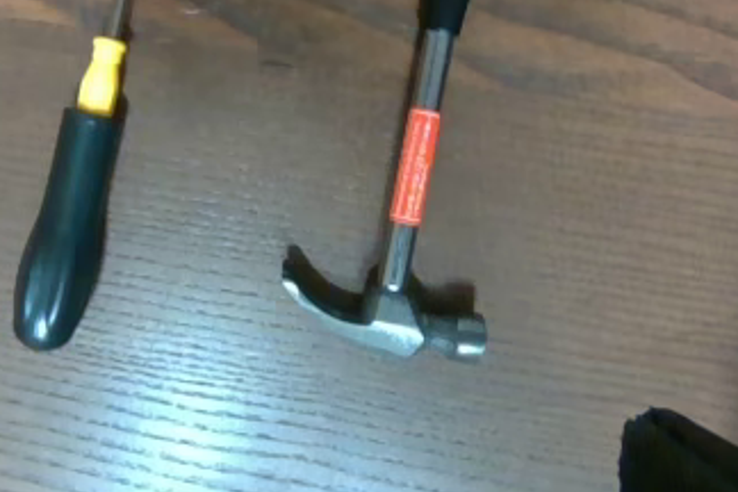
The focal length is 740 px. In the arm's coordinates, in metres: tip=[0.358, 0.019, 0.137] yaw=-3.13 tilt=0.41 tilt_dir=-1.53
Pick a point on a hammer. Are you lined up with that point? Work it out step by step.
Hammer: pixel (381, 317)
Where the gripper would land: (266, 262)
Offset right in the picture ≈ 0.036 m
Offset up in the picture ≈ -0.014 m
Picture right, in the arm's axes = (cos(yaw), sin(yaw)) = (cos(-3.13), sin(-3.13)) = (-1.000, -0.012)
Picture up, in the arm's axes = (-sin(yaw), cos(yaw)) = (0.012, -1.000)
Move = offset right · picture right + offset up · picture up = 0.036 · (-1.000, -0.012) + (-0.014) · (0.012, -1.000) = (-0.036, 0.014) m
Goal = tip + move = (0.358, 0.019) + (-0.036, 0.014) = (0.322, 0.033) m
Length of the move = √((-0.036)² + 0.014²) = 0.039 m
Lined up (within 0.02 m)? 0.039 ≥ 0.02, so no
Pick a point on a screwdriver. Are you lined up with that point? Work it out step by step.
Screwdriver: pixel (62, 249)
Where the gripper would land: (266, 262)
Offset right in the picture ≈ -0.062 m
Offset up in the picture ≈ 0.006 m
Picture right, in the arm's axes = (cos(yaw), sin(yaw)) = (cos(-3.13), sin(-3.13)) = (-1.000, -0.012)
Picture up, in the arm's axes = (-sin(yaw), cos(yaw)) = (0.012, -1.000)
Move = offset right · picture right + offset up · picture up = -0.062 · (-1.000, -0.012) + 0.006 · (0.012, -1.000) = (0.062, -0.005) m
Goal = tip + move = (0.358, 0.019) + (0.062, -0.005) = (0.420, 0.014) m
Length of the move = √(0.062² + (-0.005)²) = 0.062 m
Lined up (within 0.02 m)? 0.062 ≥ 0.02, so no
